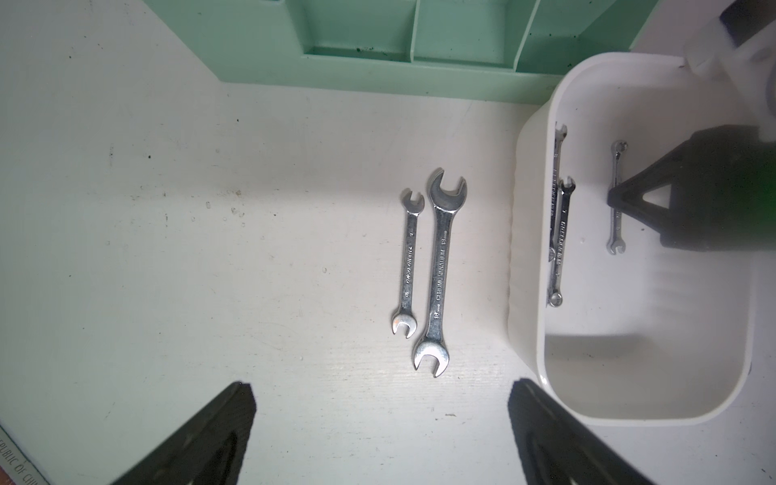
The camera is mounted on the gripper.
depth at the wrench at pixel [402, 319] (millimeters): 246
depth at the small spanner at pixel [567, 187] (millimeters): 252
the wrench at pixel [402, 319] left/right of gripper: right
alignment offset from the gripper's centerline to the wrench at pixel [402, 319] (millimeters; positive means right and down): 16, 83
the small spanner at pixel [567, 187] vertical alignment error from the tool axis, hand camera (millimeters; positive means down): -14
